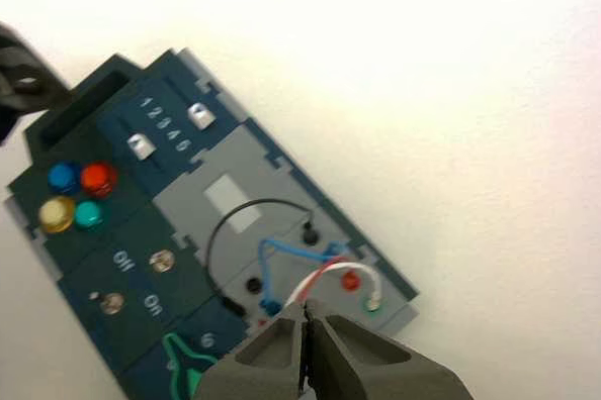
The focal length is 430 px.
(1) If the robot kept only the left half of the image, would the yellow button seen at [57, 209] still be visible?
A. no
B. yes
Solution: B
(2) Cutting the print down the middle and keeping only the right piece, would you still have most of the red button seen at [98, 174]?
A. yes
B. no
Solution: B
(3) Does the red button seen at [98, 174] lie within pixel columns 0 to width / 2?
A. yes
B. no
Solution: A
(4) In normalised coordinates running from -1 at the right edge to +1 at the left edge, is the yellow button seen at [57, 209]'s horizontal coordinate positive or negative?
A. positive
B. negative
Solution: A
